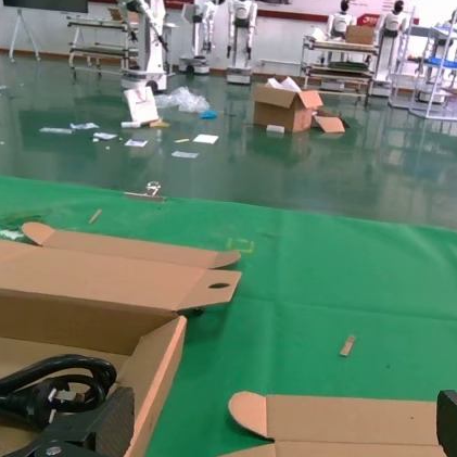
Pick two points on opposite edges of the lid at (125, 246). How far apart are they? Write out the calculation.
Actual span ≈ 29.1 cm
Edges: (23, 232), (235, 262)
Span in pixels = sqrt((235 - 23)^2 + (262 - 232)^2) = 214 px
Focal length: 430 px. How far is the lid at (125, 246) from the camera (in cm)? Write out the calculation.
Distance from the camera = focal length * actual span / span in pixels = 430 * 29.1 / 214 = 58.5 cm
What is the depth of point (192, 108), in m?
4.625
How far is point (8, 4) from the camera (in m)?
5.646
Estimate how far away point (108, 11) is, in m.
5.949
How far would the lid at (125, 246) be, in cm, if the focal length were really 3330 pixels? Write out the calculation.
Distance from the camera = focal length * actual span / span in pixels = 3330 * 29.1 / 214 = 452.8 cm
